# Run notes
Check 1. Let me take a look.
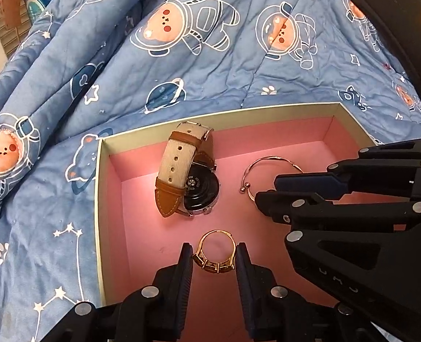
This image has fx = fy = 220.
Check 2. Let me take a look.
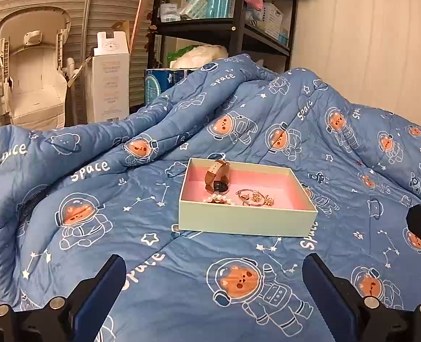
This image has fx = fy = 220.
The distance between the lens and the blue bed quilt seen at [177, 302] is 195 mm.
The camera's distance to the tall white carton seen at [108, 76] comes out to 576 mm.
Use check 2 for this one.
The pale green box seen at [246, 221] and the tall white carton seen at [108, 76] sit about 570 mm from each other.
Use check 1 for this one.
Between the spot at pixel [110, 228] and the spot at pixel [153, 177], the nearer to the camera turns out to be the spot at pixel [110, 228].
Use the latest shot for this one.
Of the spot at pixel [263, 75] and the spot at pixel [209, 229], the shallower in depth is the spot at pixel [209, 229].
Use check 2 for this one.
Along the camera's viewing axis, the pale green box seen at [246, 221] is 298 mm out.
